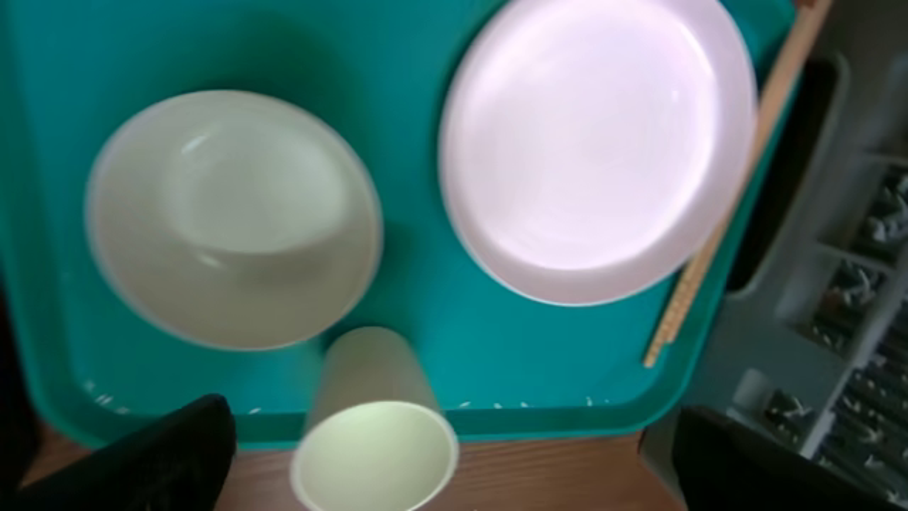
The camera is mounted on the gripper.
Input: Is the teal tray located at (536, 374) beyond where the jaws end up after a 20 inches advance along their pointing direction? Return a boolean.
Output: false
Input: how far do I still have to push forward to be even with the pale plate located at (600, 108)
Output: The pale plate located at (600, 108) is 8.0 inches ahead.
Input: how much do we translate the arm in the plane normal to the approach direction to target the pale plate located at (600, 108)
Output: Shift it 3.3 inches right and 1.3 inches up.
Input: Relative to where the hand is now, is the bowl located at (234, 215) left or right?
Output: Easy: left.
